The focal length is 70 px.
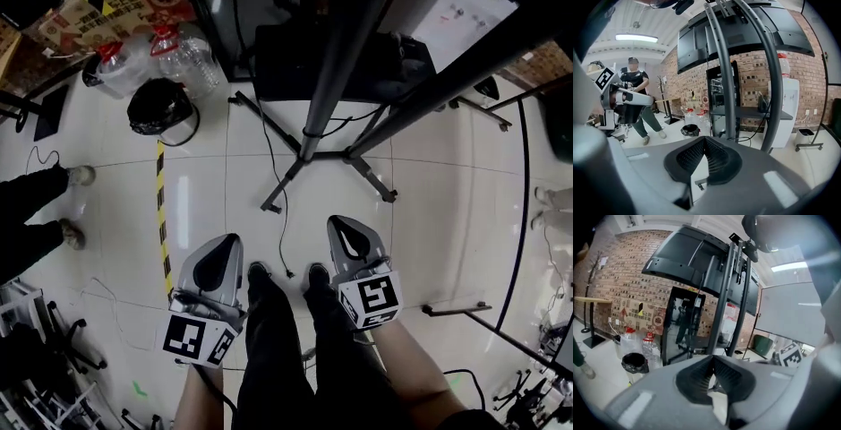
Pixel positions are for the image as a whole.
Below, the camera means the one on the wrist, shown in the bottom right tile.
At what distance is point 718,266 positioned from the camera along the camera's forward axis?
1.230ft

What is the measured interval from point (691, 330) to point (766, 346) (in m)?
2.521

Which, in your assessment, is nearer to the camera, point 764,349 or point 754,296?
point 754,296

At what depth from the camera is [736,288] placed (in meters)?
0.466

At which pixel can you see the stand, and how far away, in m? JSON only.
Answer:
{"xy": [720, 299], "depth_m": 0.336}

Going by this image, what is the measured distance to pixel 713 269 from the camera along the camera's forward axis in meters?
0.369

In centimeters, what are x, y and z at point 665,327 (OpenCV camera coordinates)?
(-40.7, 5.0, 58.6)

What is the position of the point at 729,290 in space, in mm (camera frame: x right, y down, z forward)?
(163, -234, 441)

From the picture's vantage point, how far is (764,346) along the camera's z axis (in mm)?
1728

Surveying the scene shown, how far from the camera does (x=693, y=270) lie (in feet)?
1.068

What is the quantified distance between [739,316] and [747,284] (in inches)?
9.82

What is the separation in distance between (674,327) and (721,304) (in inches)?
20.30

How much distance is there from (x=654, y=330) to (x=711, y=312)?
90.4 cm

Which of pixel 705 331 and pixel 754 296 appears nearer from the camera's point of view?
pixel 754 296

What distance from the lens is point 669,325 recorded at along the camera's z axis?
1.964ft

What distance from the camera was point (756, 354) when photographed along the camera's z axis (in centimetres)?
182.5

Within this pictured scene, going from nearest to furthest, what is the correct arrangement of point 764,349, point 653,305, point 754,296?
point 653,305 → point 754,296 → point 764,349

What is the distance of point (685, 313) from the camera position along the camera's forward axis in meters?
0.648
